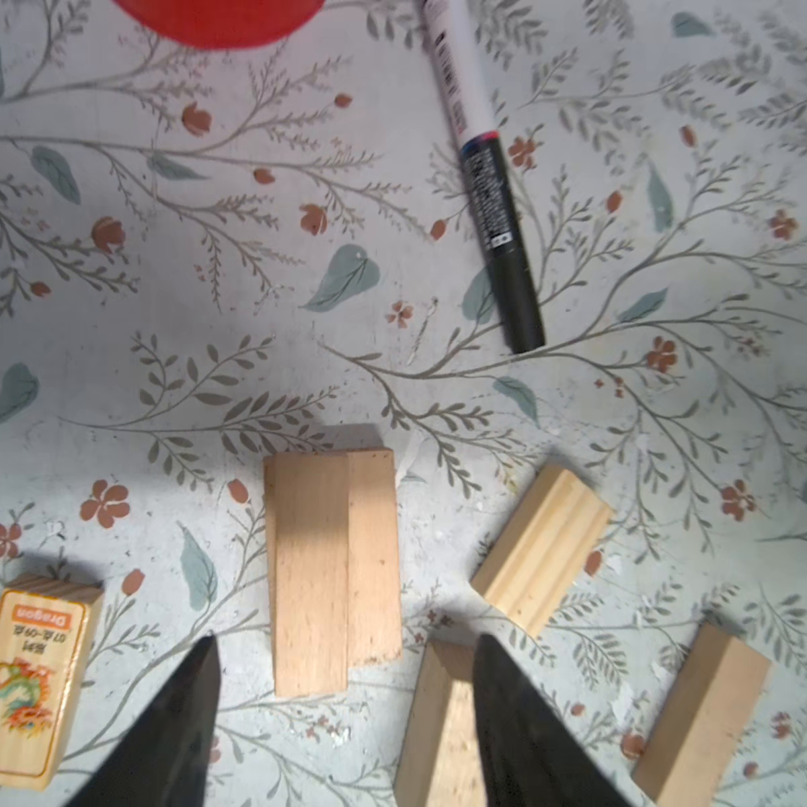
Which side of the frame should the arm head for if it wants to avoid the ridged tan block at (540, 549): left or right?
left

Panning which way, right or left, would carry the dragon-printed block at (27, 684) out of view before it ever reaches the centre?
right

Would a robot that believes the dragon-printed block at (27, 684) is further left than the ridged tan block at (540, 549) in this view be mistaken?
no

